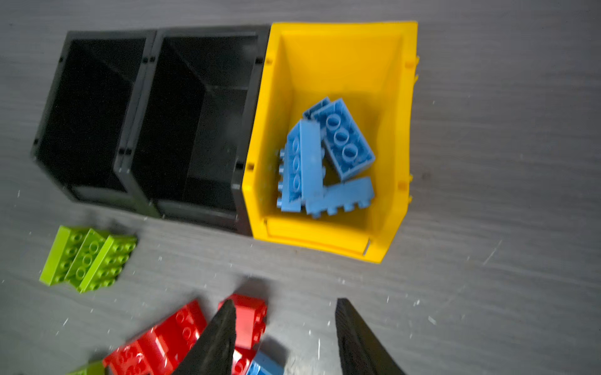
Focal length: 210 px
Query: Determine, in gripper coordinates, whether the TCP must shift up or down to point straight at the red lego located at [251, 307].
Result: In the gripper's frame, the vertical direction toward the red lego located at [251, 307] is down.
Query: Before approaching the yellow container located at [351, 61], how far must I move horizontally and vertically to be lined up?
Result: Move the gripper 2.2 inches right and 3.9 inches up.
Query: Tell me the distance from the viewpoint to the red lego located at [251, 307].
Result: It's about 8.0 inches away.
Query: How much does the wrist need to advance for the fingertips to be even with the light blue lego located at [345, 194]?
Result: About 4.4 inches along the axis.
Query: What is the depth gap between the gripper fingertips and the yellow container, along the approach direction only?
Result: 6.6 inches or so.
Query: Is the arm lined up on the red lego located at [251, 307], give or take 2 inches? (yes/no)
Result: No
